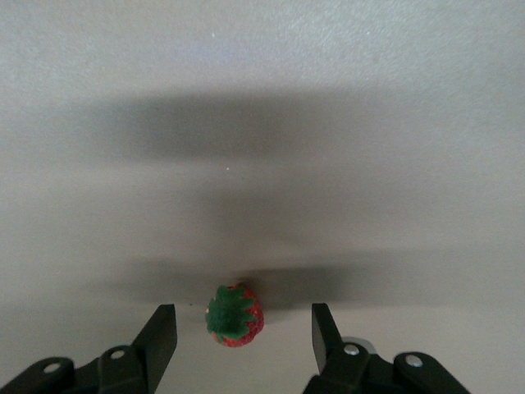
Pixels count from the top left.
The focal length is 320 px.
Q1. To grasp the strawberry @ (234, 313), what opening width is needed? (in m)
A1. 0.031 meters

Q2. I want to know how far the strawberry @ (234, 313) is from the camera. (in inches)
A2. 6.7 inches

